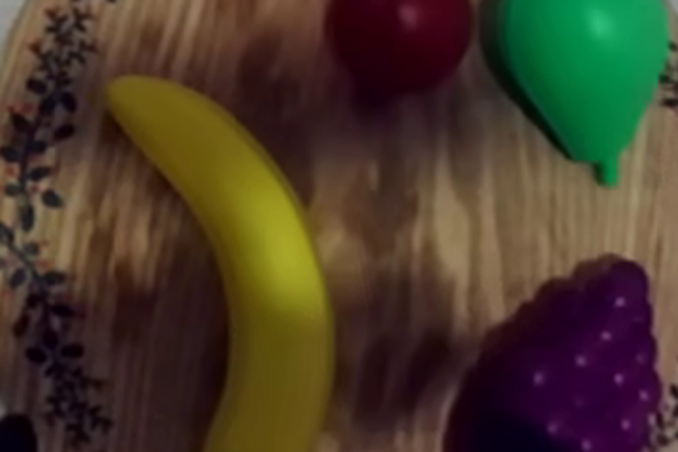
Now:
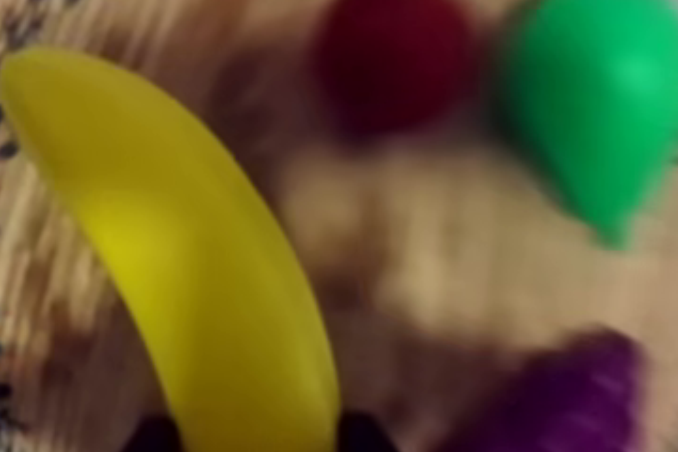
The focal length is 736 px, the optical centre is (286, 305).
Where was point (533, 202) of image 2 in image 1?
[533, 148]
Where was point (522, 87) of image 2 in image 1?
[515, 44]
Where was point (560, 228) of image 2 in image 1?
[558, 170]
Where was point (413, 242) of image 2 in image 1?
[431, 189]
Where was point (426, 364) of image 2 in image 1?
[453, 298]
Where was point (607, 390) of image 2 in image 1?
[617, 304]
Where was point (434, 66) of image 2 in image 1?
[441, 30]
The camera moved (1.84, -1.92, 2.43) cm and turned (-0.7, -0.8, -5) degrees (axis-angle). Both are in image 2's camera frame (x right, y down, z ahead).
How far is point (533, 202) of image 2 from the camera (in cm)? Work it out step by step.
In image 1: (533, 148)
Lens distortion: too large to triangulate
Depth by eye: about 23.2 cm
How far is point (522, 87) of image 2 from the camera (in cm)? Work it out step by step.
In image 1: (515, 44)
Lens distortion: too large to triangulate
Depth by eye: about 19.7 cm
